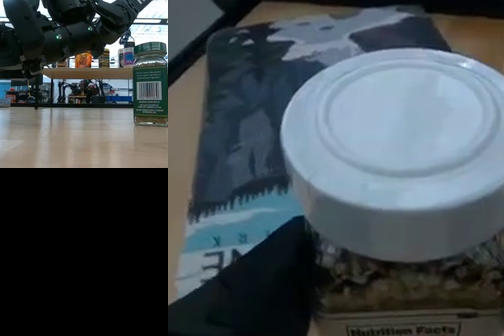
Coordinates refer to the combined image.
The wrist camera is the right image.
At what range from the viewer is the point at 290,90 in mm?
266

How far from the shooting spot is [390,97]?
0.076m

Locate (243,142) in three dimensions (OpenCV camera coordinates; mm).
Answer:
(-47, -13, 235)

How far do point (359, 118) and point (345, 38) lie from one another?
0.791 ft

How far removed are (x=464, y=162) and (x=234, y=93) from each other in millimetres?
223

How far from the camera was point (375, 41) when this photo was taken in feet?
0.967

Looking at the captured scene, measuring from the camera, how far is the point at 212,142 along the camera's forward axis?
0.237 m

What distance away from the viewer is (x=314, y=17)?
1.073 ft

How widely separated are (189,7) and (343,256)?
0.403 meters

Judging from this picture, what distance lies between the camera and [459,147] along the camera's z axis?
6.7 centimetres

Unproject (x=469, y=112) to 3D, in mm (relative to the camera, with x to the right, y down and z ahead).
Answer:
(21, -9, 71)

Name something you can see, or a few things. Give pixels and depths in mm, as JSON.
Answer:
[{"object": "white lid", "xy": [405, 132], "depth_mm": 70}]

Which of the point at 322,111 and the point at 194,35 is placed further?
the point at 194,35

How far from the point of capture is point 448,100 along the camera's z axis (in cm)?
7.4

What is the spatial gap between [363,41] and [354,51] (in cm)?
1.4

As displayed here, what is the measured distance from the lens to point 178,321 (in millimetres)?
62

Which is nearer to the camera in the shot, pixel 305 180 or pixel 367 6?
pixel 305 180

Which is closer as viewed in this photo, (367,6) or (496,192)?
(496,192)
